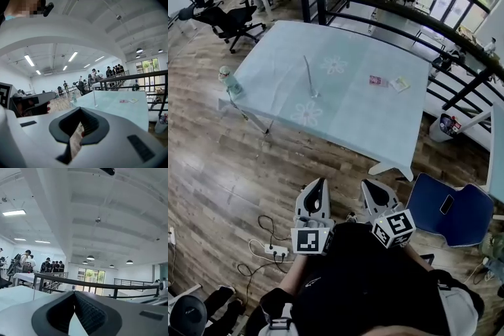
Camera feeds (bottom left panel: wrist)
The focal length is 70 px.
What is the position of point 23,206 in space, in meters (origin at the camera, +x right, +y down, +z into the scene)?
(-2.615, -2.135, 2.379)

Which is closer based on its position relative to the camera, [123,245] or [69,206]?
[69,206]

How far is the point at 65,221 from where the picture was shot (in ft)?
7.809

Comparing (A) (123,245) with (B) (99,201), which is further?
(A) (123,245)

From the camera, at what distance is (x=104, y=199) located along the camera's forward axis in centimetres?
225.1

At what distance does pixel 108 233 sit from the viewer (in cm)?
423.2

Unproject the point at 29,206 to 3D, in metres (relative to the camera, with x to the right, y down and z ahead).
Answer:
(-2.294, -2.082, 2.460)

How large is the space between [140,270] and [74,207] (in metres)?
6.216

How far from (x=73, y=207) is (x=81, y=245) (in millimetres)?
3567

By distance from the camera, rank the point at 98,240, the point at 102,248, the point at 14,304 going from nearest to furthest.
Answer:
the point at 14,304, the point at 98,240, the point at 102,248

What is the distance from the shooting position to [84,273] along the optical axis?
6271mm

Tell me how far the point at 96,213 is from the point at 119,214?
95.8 cm

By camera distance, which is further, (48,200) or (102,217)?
(102,217)

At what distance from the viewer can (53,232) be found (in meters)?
1.942

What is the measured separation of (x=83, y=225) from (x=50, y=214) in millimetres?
2681

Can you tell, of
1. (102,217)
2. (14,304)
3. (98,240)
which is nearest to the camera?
(14,304)

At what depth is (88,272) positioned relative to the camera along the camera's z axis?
20.679 feet

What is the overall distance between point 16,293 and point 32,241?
5949mm

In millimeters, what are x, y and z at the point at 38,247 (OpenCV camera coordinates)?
(-3653, -384, 5312)

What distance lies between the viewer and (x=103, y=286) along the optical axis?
1240mm

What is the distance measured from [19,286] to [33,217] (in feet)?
12.379

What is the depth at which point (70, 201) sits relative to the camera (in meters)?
2.315

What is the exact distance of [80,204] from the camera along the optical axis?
8.310 ft
